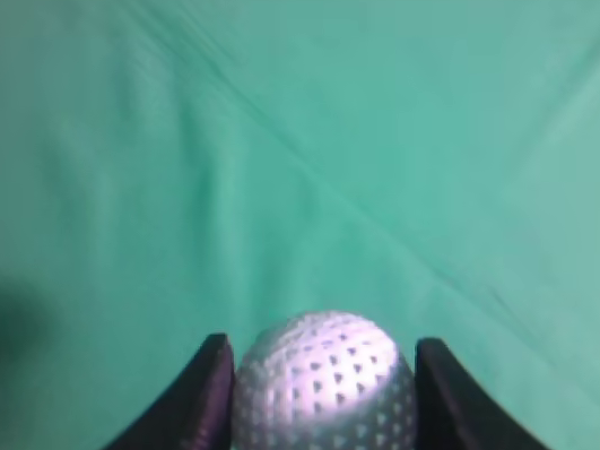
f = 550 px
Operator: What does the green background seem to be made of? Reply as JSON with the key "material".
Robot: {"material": "fabric"}
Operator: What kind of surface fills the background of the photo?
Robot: A green, slightly wrinkled cloth-like surface
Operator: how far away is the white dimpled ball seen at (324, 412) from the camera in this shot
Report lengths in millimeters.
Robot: 99
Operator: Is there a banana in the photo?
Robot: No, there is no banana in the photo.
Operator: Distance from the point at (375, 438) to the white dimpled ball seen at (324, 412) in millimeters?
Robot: 10
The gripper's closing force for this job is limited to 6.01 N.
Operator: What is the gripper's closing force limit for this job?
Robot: The closing force limit is 6.01 N.
